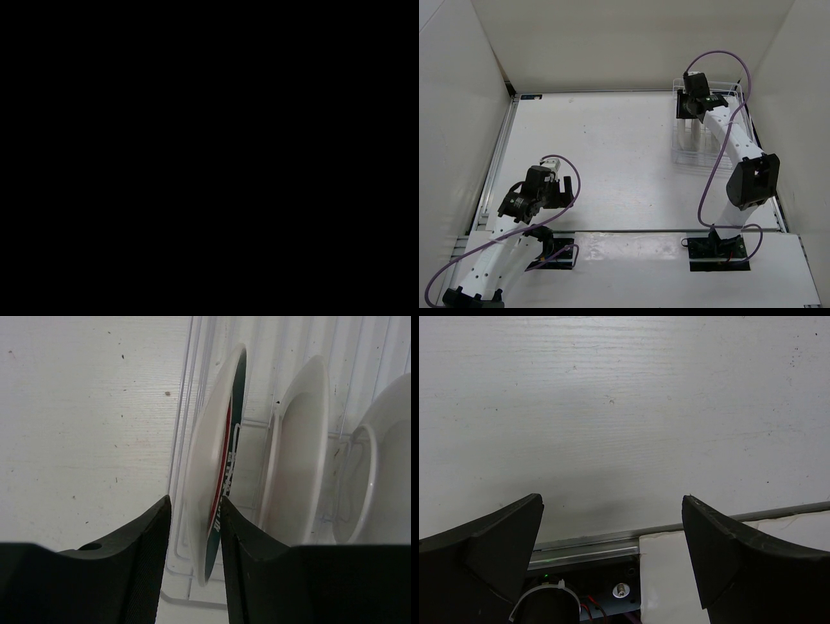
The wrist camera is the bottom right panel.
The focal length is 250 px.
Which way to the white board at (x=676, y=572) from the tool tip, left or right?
Right
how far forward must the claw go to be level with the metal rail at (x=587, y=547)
0.025 m
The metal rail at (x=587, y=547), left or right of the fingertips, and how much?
Left: 0.029 m
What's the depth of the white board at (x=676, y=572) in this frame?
0.290 m
